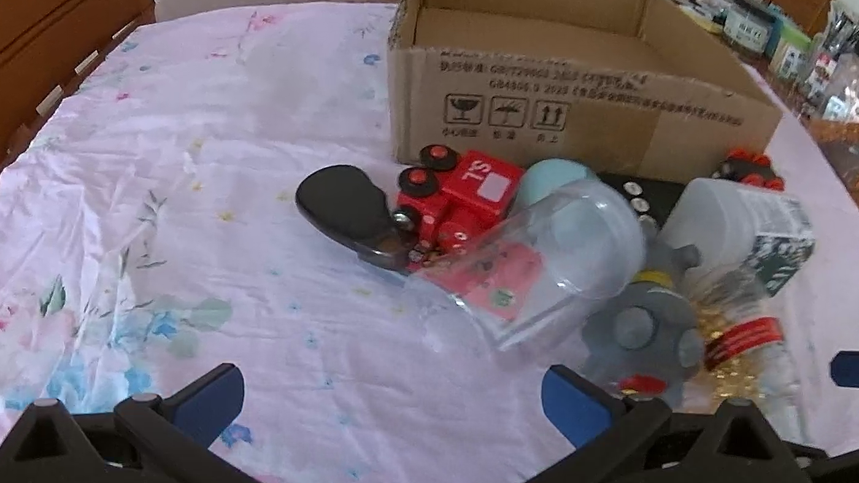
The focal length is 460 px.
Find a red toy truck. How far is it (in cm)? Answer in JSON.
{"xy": [451, 198], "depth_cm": 20.0}
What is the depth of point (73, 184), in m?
0.26
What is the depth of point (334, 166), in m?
0.25
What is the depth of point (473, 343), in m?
0.19
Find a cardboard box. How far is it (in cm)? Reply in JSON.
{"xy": [523, 62], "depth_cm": 20.4}
